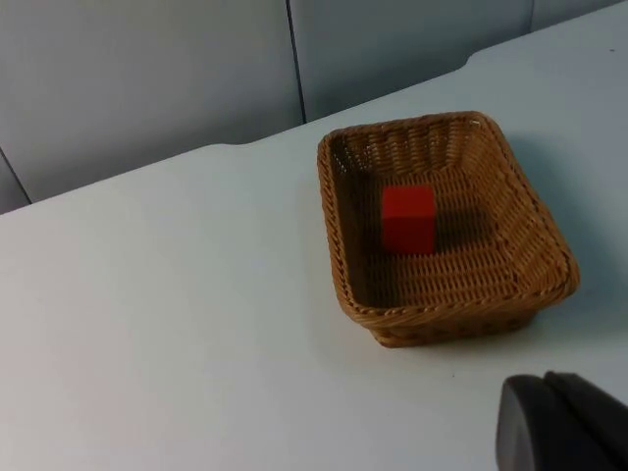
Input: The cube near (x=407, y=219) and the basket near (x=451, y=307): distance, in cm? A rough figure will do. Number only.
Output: 12
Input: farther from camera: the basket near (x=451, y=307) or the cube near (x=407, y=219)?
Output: cube
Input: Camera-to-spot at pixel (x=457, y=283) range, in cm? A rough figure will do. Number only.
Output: 58
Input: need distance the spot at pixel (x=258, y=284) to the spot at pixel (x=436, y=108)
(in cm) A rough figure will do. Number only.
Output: 39
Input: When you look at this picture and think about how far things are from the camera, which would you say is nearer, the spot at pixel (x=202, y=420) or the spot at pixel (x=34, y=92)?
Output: spot at pixel (x=202, y=420)
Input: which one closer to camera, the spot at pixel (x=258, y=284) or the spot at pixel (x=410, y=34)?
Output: spot at pixel (x=258, y=284)
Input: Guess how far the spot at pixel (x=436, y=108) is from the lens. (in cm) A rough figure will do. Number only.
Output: 84
